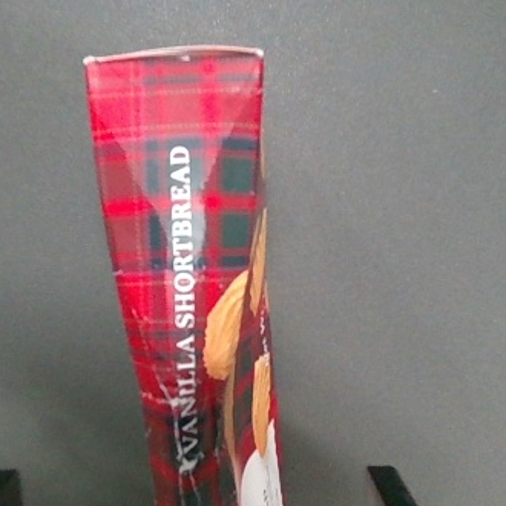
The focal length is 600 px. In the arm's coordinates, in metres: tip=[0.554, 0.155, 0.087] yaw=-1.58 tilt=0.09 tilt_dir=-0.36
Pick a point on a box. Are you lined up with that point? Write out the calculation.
Box: at (190, 307)
Going straight down, the gripper lands at: (188, 474)
Offset right in the image ≈ 0.003 m
Offset up in the image ≈ 0.049 m
Image right, in the arm's axes = (cos(yaw), sin(yaw)) = (cos(-1.58), sin(-1.58)) = (-0.009, -1.000)
Image up, in the arm's axes = (-sin(yaw), cos(yaw)) = (1.000, -0.009)
Move = offset right * image right + offset up * image up = 0.003 * (-0.009, -1.000) + 0.049 * (1.000, -0.009) = (0.049, -0.003) m
Goal = tip + move = (0.554, 0.155) + (0.049, -0.003) = (0.603, 0.152) m
Distance to move = sqrt(0.049^2 + (-0.003)^2) = 0.049 m
Lined up (within 0.02 m)? 0.049 >= 0.02, so no
